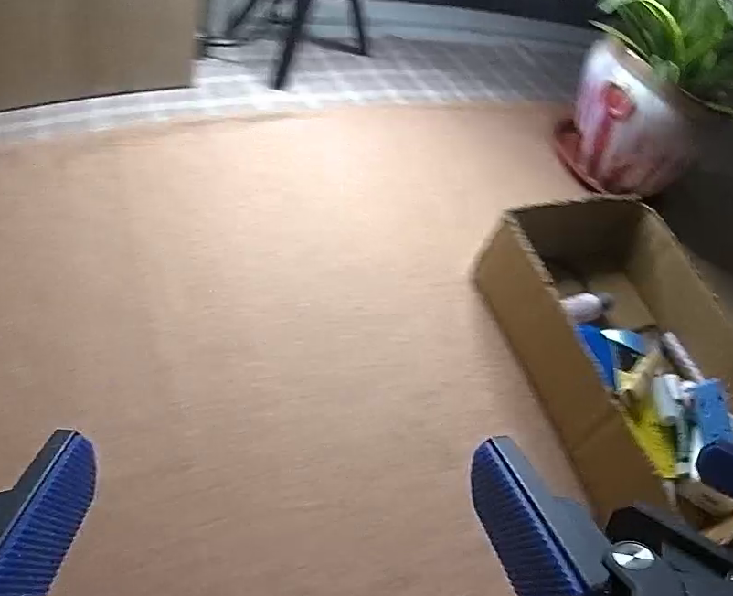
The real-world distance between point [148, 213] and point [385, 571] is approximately 11 inches.
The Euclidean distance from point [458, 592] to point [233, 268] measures 10 inches.
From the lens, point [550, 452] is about 14 inches away.
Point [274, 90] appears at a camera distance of 21 inches.
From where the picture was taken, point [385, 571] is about 11 inches away.
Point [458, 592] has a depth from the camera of 11 inches.
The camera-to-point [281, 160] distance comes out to 18 inches.
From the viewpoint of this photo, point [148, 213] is 15 inches away.
